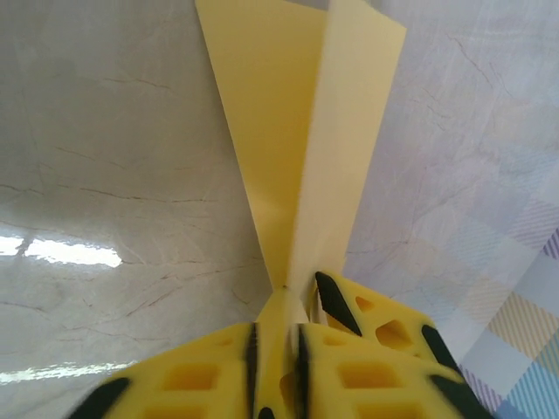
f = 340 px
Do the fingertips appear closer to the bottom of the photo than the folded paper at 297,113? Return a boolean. true
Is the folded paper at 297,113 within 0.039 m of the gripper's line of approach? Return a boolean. false
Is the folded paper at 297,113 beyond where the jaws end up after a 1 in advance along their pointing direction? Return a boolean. true
